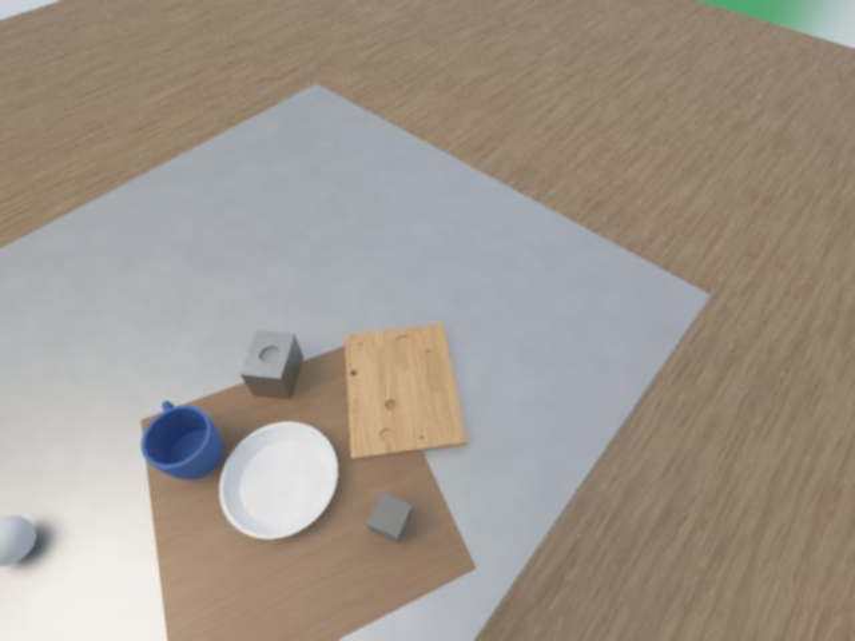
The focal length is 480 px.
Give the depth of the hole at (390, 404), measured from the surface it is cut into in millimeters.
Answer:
8 millimeters
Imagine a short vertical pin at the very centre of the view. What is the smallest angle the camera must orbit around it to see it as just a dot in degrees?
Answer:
35 deg
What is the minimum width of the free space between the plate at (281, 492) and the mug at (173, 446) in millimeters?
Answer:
14 millimeters
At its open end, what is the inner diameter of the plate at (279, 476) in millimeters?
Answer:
143 millimeters
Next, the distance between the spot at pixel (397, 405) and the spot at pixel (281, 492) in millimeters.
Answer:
193 millimeters
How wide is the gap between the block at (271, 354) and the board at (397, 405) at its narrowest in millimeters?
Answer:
66 millimeters
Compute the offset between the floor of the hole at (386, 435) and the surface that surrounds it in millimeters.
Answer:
5 millimeters
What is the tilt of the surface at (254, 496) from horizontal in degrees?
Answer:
0 deg
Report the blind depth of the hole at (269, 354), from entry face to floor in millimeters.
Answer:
7 millimeters
